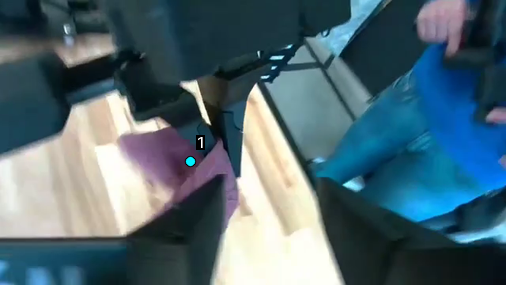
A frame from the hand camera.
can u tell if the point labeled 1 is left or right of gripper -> Going by the photo, left.
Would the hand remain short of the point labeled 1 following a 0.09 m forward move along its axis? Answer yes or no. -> No
